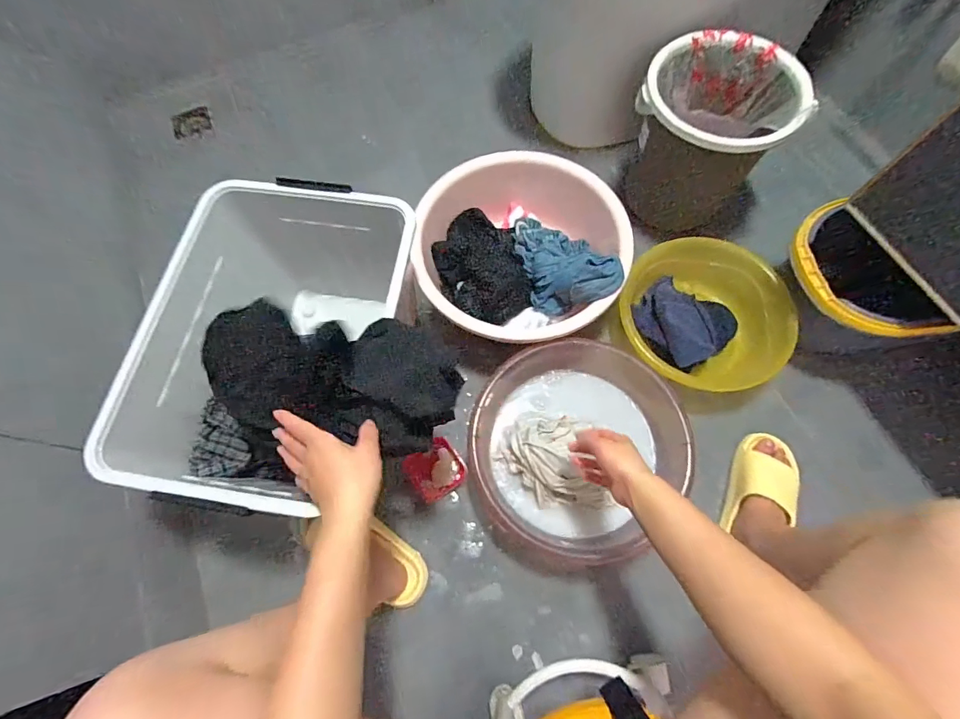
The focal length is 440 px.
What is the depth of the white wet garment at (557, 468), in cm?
71.0
